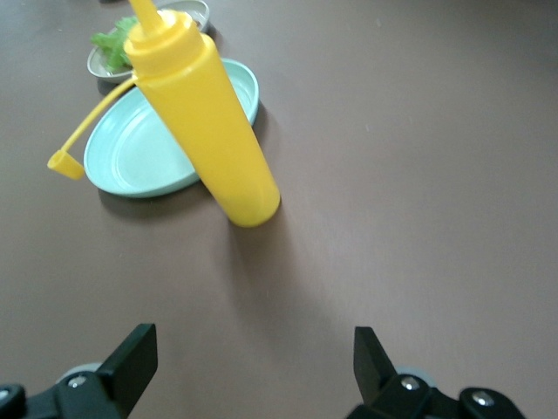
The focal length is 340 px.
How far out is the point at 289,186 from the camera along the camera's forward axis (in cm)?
28.4

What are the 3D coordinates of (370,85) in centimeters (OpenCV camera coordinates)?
(8.8, -12.3, 32.9)

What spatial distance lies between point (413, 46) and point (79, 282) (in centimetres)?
39.2

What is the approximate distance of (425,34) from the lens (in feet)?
1.16

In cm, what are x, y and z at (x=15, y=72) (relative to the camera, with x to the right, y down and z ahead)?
(-51.2, -26.6, 64.4)

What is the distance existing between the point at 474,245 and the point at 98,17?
2.682 ft

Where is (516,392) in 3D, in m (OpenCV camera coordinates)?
(0.117, 0.090, 0.166)

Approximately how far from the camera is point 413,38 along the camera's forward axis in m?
0.35

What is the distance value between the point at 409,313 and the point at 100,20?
799 millimetres

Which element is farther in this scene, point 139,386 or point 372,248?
point 372,248

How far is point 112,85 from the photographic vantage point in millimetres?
495

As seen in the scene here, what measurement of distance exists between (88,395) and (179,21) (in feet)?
0.52

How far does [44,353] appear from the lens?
25.8 cm

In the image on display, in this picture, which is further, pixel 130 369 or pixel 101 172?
pixel 101 172

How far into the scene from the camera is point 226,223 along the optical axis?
0.28 m

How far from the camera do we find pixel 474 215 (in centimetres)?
22.4

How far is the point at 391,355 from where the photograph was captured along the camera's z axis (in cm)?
19.0

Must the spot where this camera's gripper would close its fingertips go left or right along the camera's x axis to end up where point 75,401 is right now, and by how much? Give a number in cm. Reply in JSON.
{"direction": "left", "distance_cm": 4.9}

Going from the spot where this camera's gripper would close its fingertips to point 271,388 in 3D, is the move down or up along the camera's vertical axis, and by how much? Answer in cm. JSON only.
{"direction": "down", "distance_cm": 4.4}

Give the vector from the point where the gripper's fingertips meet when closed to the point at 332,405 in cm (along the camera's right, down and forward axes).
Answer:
(3.9, 4.6, 1.9)

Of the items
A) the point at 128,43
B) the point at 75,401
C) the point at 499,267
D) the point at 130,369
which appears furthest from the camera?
the point at 499,267

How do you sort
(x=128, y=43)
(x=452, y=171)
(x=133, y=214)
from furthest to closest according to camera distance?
(x=133, y=214), (x=452, y=171), (x=128, y=43)

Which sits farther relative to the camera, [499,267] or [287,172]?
[287,172]

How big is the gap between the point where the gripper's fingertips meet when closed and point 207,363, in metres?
0.07

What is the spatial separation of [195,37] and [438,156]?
0.19 metres

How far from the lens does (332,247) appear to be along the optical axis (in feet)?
0.79

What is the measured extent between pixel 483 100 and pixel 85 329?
36.9cm
